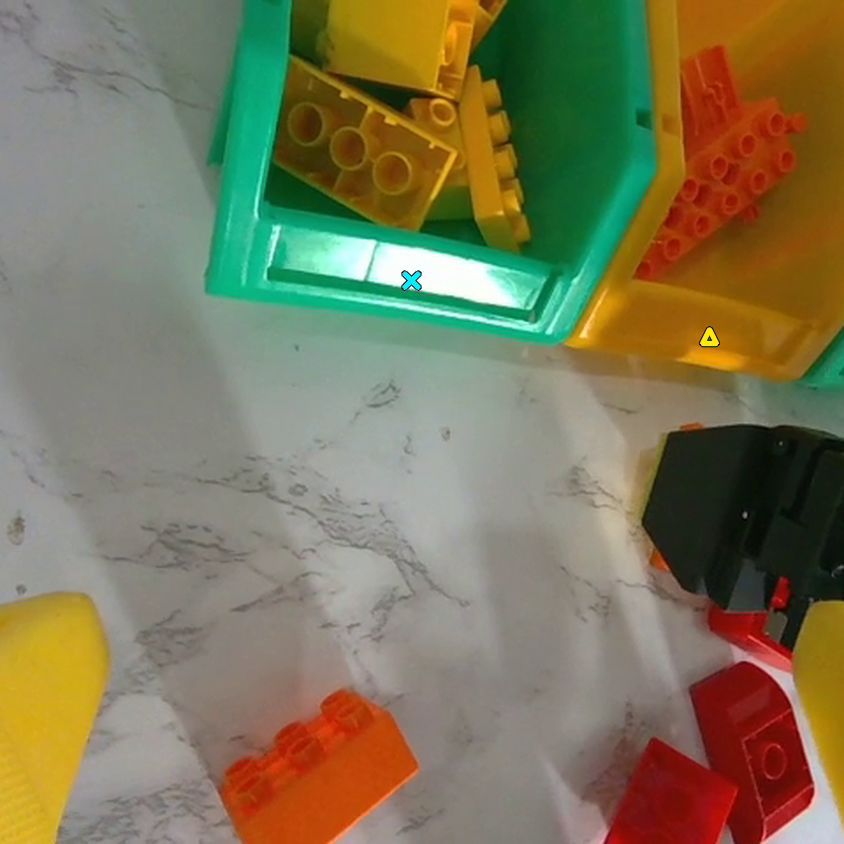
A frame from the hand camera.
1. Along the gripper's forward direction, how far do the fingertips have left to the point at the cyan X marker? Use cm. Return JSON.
{"result_cm": 13.4}
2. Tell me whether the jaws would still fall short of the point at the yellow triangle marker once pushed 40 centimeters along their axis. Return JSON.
{"result": false}
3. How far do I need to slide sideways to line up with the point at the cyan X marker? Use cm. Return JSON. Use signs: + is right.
{"right_cm": -1.3}
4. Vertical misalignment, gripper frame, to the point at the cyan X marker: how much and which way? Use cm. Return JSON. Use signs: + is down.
{"down_cm": -0.6}
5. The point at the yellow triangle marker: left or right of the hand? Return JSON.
{"result": "right"}
